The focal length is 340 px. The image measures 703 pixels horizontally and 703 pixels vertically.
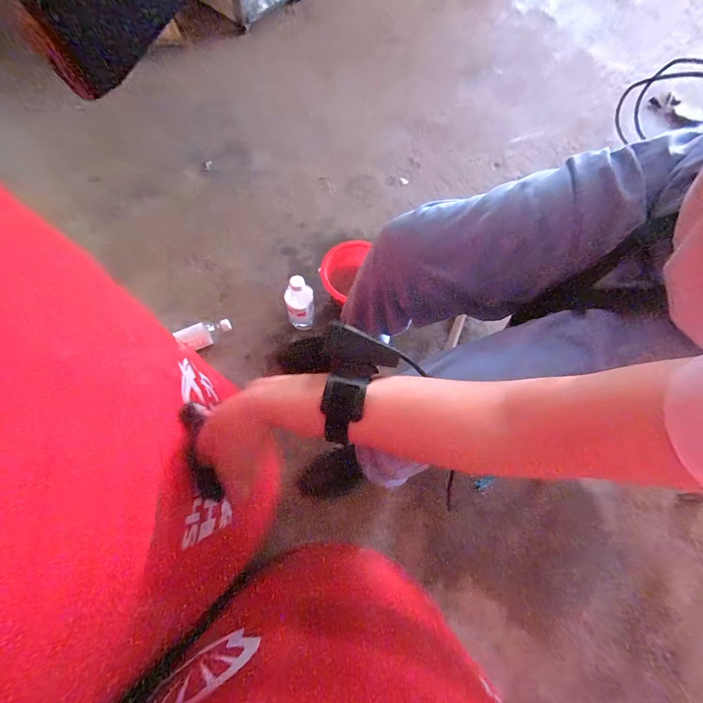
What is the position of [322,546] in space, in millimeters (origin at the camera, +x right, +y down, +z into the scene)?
(-73, 482, 833)

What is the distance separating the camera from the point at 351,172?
1.211 m

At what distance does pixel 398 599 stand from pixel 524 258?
31.95 inches

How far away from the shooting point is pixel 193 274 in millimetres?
1014

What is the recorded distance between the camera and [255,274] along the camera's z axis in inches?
43.19

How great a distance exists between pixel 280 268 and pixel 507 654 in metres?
1.196

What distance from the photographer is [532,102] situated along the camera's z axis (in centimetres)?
177.2

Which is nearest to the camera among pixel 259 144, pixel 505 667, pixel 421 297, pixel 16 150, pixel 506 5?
pixel 421 297

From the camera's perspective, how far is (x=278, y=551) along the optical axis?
802mm

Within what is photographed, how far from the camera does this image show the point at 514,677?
754 mm

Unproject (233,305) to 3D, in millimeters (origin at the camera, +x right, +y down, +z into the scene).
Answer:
(-370, -146, 1061)

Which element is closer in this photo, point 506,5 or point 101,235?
point 101,235

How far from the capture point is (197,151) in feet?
3.323

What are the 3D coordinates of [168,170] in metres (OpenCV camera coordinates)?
(-0.560, -0.553, 1.030)

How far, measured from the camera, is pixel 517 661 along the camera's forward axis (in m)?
0.767

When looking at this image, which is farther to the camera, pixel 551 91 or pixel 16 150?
pixel 551 91

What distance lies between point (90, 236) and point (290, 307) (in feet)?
1.940

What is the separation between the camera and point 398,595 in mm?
820

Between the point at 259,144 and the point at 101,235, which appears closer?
the point at 101,235

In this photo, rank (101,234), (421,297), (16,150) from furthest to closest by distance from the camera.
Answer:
(101,234), (16,150), (421,297)

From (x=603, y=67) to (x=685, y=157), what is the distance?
2.240 meters

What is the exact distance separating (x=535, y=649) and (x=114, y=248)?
145.5 cm

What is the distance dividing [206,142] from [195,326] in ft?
1.880
